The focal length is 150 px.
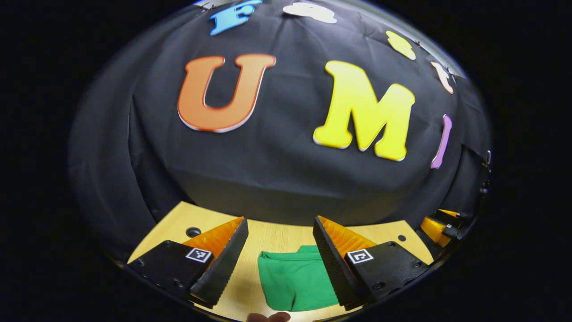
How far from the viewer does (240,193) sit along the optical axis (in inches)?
15.93

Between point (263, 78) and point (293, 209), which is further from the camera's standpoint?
point (293, 209)

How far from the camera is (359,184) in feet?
1.255

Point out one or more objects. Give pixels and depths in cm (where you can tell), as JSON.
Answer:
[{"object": "table", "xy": [272, 237], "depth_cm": 39.7}, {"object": "green shirt", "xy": [295, 277]}]

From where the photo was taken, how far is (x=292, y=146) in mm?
356

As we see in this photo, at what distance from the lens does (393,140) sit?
0.338 metres

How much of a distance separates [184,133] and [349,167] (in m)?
0.492

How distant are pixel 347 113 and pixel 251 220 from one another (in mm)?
483

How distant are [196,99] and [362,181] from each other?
0.561 metres

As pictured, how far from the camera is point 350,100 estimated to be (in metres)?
0.309

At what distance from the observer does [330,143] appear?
0.349 m

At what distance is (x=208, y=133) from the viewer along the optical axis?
34.9cm

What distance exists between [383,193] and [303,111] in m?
0.407

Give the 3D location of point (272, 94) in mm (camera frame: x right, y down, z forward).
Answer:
(-28, -196, 322)

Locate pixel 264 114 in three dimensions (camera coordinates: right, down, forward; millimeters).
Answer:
(-49, -138, 337)

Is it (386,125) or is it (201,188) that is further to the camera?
(201,188)

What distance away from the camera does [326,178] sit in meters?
0.376
